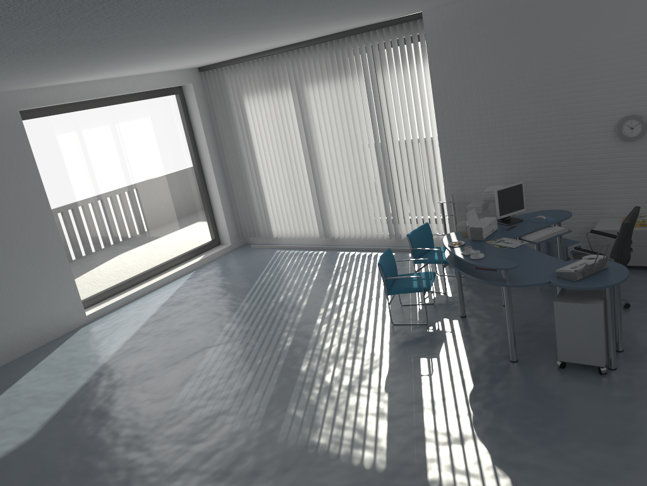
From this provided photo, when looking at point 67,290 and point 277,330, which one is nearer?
point 277,330

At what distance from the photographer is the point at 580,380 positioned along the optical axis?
4.45 meters

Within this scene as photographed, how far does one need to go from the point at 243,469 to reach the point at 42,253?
471cm

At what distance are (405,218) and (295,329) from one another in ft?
8.93

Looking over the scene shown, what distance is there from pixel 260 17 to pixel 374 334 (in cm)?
326

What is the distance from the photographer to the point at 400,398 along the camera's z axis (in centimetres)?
467

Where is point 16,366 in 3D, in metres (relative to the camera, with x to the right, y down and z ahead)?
(-3.75, 1.51, 6.85)

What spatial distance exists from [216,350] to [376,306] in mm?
1895

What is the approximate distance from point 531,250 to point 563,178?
195cm

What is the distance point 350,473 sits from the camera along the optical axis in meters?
3.91

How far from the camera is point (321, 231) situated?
30.3 feet

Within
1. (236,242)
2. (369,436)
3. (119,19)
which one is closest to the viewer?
(119,19)

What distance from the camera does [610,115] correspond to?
6.23m

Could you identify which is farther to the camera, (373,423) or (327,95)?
(327,95)

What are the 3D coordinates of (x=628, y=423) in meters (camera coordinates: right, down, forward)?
(2.10, 1.24, 3.86)

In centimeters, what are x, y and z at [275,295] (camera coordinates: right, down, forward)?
(-65, 71, 753)

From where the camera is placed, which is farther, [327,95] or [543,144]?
[327,95]

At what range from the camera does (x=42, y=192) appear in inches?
289

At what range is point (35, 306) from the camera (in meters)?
7.29

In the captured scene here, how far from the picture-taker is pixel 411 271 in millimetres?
7470

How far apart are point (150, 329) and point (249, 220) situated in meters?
3.31

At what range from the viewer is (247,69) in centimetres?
891

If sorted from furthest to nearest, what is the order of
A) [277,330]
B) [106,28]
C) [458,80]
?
1. [458,80]
2. [277,330]
3. [106,28]
